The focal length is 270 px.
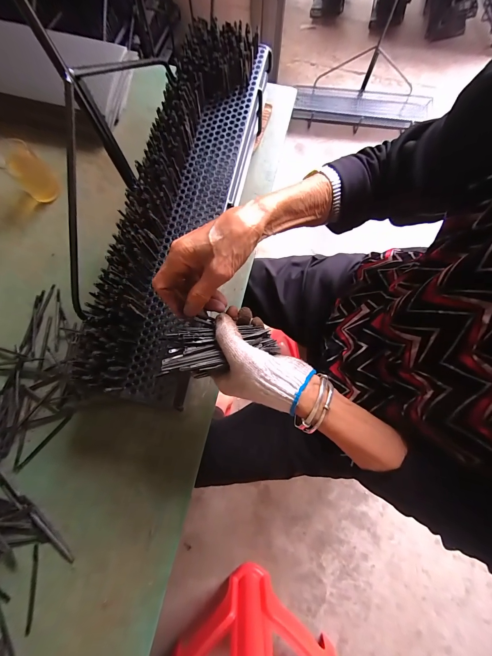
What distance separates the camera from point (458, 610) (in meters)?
0.897

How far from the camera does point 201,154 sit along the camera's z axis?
0.416 metres

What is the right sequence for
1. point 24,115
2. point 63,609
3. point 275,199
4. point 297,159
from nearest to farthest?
point 275,199, point 63,609, point 24,115, point 297,159

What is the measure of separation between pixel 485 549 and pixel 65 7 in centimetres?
152.5

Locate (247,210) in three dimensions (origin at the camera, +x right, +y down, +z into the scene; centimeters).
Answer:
(0.1, -11.6, 27.0)

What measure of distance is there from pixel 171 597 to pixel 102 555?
68.9 cm

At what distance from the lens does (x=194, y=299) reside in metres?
0.289

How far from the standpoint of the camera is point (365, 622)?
0.877 m

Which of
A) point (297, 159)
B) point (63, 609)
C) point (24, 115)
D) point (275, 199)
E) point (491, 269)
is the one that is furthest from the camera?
point (297, 159)

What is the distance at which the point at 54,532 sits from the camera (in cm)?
38.9

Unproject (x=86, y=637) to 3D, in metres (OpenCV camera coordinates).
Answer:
(-0.214, 0.417, 0.367)

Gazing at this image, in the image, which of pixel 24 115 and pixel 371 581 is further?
pixel 371 581

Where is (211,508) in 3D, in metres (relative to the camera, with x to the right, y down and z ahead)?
(-0.114, 0.590, 0.891)

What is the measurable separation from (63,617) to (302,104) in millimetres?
1724

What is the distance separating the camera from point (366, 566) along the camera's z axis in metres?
0.908

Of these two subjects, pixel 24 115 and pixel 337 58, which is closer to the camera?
pixel 24 115

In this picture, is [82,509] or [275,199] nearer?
[275,199]

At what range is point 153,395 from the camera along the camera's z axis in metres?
0.345

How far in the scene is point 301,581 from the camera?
0.899m

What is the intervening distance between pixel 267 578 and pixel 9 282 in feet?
3.553

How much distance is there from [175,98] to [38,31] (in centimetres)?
19.3

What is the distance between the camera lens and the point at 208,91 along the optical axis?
1.400 feet

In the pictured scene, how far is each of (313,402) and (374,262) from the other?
0.276 m
